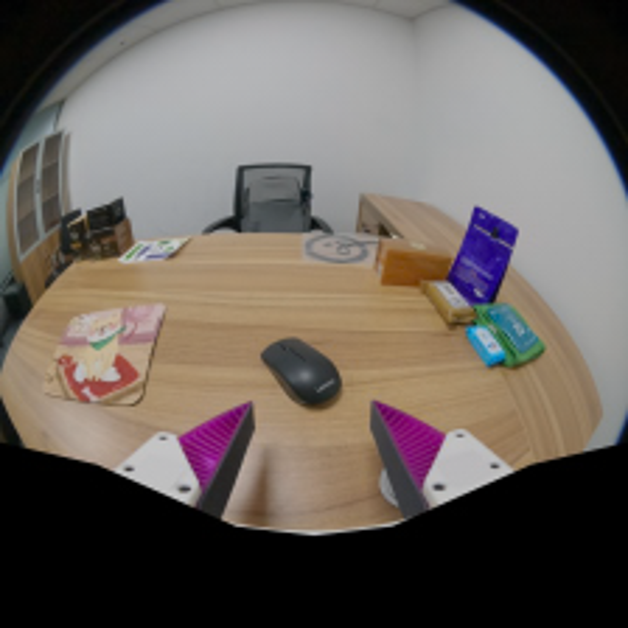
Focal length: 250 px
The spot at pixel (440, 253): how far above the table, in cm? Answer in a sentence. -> Relative to the table, the height of the spot at pixel (440, 253) is 7.6cm.
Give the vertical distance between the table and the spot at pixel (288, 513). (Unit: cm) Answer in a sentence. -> The spot at pixel (288, 513) is 0.0cm above the table.
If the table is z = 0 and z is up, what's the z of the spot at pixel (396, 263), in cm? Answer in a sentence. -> Relative to the table, the height of the spot at pixel (396, 263) is 4.7cm.
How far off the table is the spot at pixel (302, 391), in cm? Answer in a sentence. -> Measured up from the table, the spot at pixel (302, 391) is at 2.2cm.
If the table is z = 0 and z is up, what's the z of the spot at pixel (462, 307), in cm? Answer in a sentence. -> Relative to the table, the height of the spot at pixel (462, 307) is 3.2cm.
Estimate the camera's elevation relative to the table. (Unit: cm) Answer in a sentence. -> The lens's height over the table is 24.6cm.
